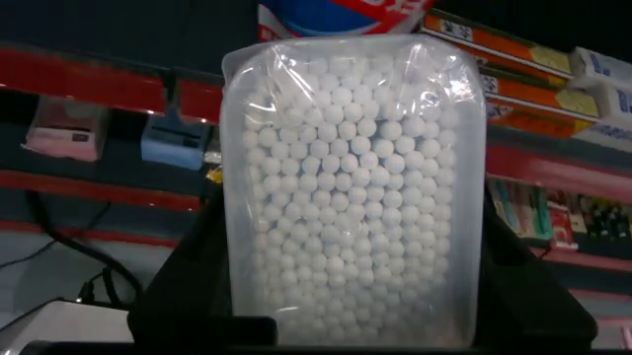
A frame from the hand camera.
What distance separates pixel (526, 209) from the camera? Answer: 838 mm
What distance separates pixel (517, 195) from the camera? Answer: 841 mm
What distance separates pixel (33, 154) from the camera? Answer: 631 mm
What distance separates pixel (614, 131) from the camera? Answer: 363 mm
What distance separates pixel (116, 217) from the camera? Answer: 1011 mm
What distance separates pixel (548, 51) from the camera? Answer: 360 mm
